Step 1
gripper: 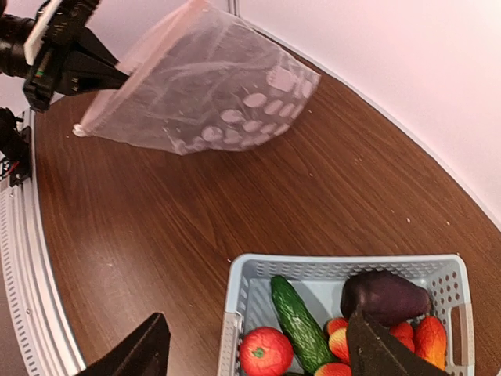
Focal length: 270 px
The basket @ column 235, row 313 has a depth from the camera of 24.7 cm.
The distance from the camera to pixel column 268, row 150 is 45.8 cm.
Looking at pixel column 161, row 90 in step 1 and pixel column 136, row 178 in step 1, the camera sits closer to pixel column 161, row 90 in step 1.
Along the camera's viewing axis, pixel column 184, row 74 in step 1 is 23.9 cm out.
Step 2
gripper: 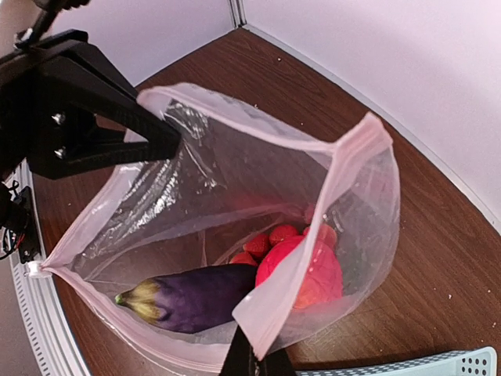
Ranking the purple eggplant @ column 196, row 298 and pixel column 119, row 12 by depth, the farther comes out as pixel column 119, row 12.
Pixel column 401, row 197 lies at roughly 38.7 cm from the camera.
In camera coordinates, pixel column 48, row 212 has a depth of 46.2 cm.
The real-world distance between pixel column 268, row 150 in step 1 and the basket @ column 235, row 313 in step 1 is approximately 28.7 cm.
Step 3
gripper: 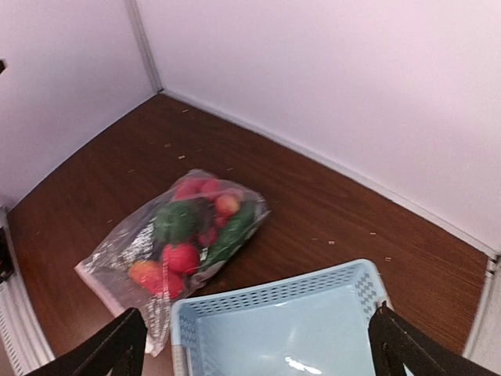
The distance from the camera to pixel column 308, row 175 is 57.7 cm.
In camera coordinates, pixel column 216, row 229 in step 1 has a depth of 38.4 cm.
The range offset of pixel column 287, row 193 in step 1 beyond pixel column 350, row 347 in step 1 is 32.7 cm.
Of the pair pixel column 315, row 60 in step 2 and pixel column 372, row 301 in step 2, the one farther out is pixel column 315, row 60 in step 2.
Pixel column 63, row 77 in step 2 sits 8.9 cm from the camera.
